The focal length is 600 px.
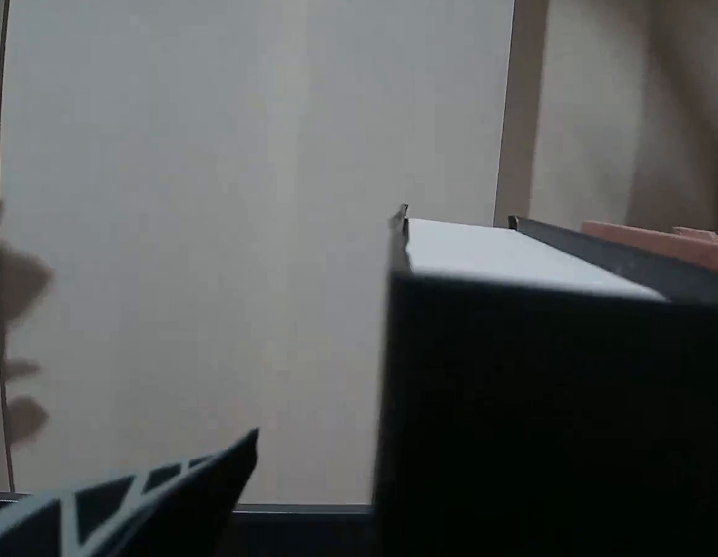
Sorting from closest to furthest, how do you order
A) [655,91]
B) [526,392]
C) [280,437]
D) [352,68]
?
[526,392], [352,68], [280,437], [655,91]

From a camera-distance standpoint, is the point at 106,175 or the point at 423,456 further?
the point at 106,175

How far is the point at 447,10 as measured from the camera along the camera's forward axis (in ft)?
4.618

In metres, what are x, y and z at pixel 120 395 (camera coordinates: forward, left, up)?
(1.699, 0.668, -0.324)

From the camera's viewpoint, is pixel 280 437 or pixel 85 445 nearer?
pixel 280 437

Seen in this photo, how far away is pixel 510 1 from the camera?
140.9 cm

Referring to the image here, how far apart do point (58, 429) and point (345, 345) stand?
34.19 inches

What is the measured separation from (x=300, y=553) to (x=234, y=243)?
4.313 ft

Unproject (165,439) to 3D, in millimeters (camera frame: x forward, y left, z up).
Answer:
(1721, 554, -451)

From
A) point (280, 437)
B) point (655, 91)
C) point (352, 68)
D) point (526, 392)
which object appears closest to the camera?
point (526, 392)

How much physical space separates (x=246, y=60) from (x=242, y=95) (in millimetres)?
91

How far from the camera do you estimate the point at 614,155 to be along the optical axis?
66.08 inches

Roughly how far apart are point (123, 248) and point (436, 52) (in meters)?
0.956

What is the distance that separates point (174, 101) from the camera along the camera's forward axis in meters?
1.591

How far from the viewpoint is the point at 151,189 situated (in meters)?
1.622

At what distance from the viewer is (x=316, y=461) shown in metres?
1.568

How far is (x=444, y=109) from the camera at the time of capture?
4.734ft

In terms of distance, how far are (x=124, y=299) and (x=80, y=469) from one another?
516 millimetres

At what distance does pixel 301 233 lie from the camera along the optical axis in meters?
1.471

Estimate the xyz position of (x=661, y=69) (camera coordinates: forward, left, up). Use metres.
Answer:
(1.647, -0.879, 0.627)

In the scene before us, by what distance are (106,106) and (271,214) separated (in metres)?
0.505

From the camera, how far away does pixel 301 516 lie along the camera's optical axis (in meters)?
0.396

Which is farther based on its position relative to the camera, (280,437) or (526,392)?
(280,437)
